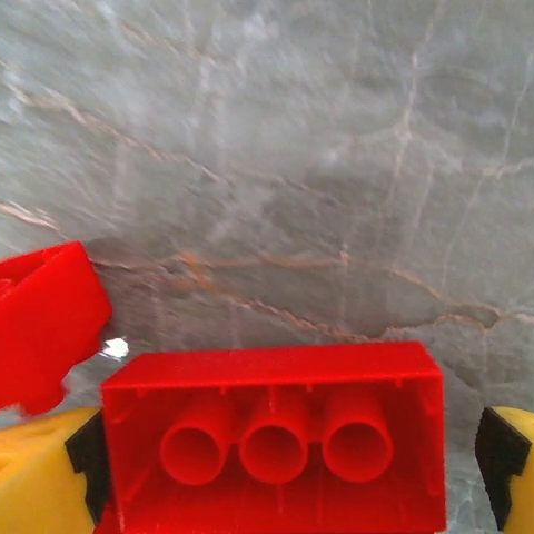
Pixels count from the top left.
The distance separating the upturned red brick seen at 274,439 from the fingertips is 1.3 cm.
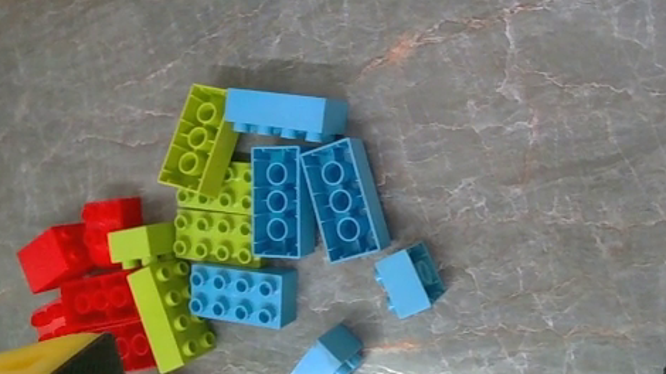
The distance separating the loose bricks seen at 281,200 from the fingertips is 24.3 cm.
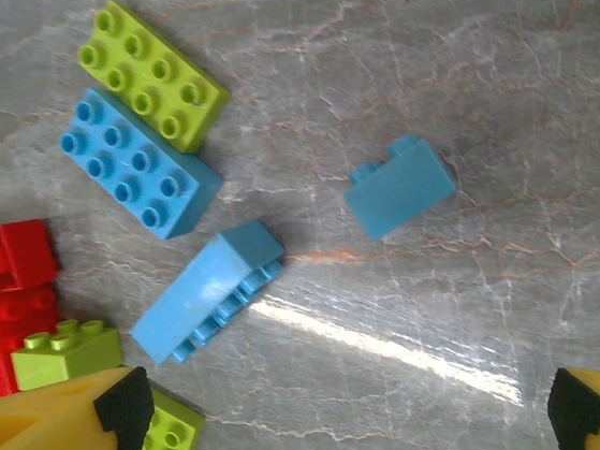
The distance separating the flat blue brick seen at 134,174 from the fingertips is 13.3 cm.
